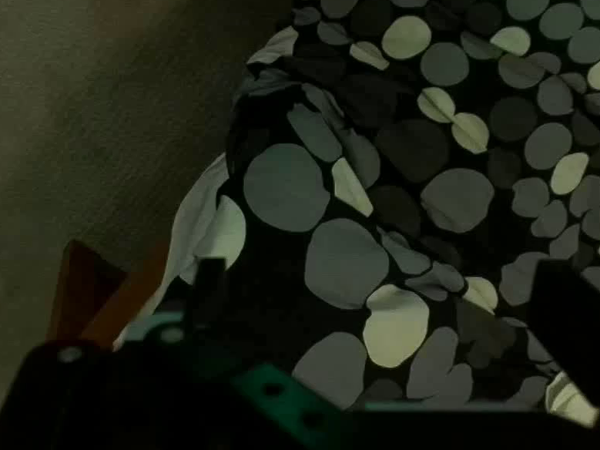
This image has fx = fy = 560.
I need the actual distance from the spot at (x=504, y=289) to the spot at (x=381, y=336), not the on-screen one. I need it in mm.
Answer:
233 millimeters
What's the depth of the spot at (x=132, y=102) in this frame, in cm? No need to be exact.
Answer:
125 centimeters
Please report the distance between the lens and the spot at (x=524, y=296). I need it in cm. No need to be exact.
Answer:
75 centimeters
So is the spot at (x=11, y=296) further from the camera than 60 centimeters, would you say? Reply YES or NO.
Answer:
YES
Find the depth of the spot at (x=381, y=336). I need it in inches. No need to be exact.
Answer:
23 inches
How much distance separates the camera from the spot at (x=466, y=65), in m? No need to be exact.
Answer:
0.65 meters
